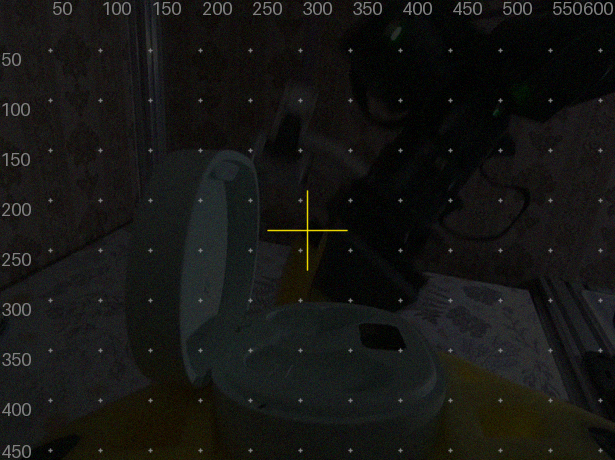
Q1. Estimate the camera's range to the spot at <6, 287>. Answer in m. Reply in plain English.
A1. The depth is 0.613 m.

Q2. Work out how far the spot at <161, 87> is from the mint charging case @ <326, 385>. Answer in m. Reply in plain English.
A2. Straight line: 0.827 m.

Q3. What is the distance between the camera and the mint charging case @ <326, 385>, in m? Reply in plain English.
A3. The depth is 0.068 m.

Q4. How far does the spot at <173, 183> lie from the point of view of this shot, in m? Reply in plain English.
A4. It's about 0.064 m away.

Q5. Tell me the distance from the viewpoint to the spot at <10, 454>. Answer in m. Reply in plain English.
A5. Roughly 0.368 m.

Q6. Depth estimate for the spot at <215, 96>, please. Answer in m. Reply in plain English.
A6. Around 0.782 m.

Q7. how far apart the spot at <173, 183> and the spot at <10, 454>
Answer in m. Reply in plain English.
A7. Just about 0.423 m.

